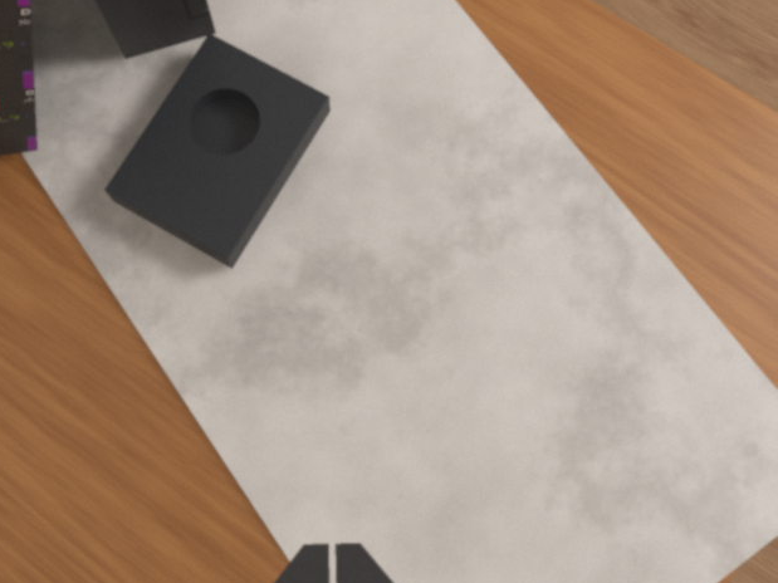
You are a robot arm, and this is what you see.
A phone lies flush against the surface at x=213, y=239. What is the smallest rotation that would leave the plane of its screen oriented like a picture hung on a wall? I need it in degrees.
about 90°

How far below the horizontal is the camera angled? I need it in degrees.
about 77°

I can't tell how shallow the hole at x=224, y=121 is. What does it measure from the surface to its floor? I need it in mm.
about 10 mm

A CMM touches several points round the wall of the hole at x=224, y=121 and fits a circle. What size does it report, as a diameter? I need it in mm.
about 32 mm

